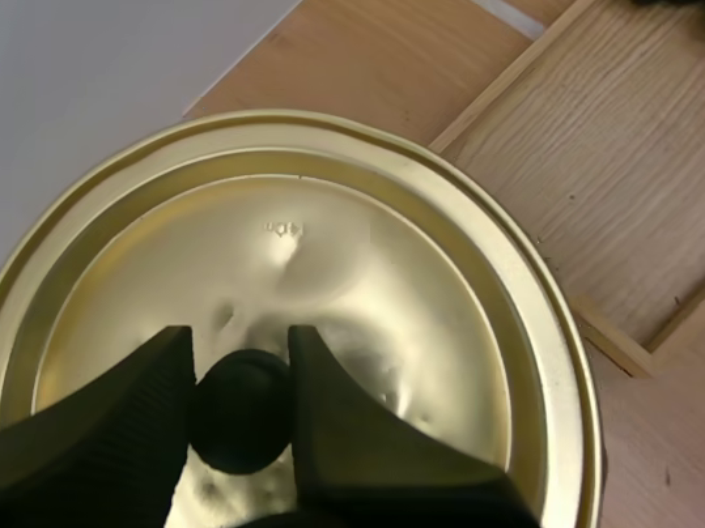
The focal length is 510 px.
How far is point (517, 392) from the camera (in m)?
0.129
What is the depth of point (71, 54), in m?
0.287
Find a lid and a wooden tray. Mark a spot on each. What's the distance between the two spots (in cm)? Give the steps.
Lid: at (247, 225), depth ~ 14.8 cm
Wooden tray: at (584, 137), depth ~ 28.8 cm
Gap across the image ~ 18.5 cm
Depth gap = 28.8 - 14.8 = 14.0 cm
Total distance = sqrt(gap across the image**2 + depth gap**2) = sqrt(18.5**2 + 14.0**2) = 23.2 cm
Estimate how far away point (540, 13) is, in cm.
32.2
